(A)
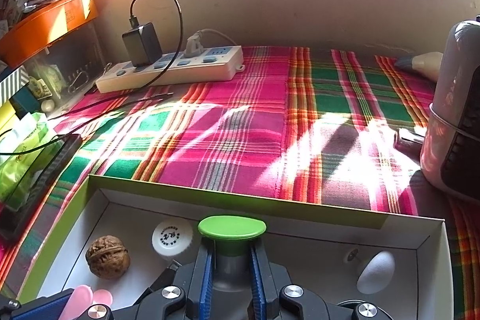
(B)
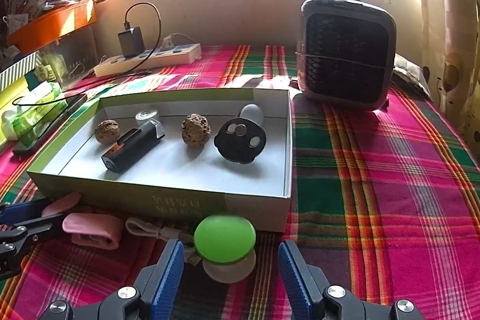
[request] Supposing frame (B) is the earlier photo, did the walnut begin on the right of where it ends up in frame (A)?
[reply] yes
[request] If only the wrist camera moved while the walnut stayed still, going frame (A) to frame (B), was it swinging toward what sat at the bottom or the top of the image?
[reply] the bottom
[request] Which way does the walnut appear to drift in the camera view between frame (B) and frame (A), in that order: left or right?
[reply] left
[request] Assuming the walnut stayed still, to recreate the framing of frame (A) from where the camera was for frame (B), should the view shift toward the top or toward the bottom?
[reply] toward the top
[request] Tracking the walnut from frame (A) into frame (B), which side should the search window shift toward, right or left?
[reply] right
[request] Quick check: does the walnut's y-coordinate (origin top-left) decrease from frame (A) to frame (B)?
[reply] yes
